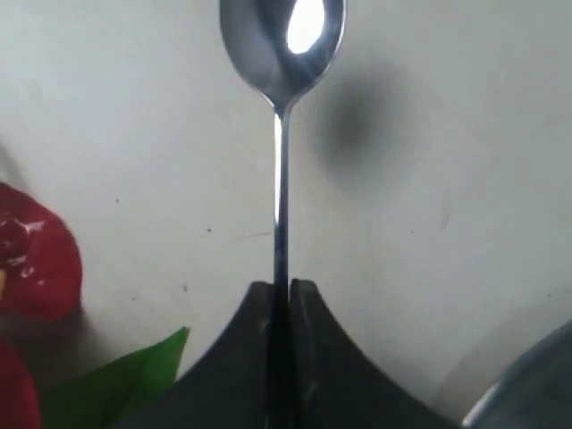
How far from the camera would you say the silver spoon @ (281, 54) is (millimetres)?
110
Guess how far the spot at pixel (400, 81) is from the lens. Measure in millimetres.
186
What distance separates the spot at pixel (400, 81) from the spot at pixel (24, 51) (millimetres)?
154
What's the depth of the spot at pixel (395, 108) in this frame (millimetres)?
185
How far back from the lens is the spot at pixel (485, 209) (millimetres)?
183
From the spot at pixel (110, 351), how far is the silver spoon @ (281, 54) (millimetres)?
128
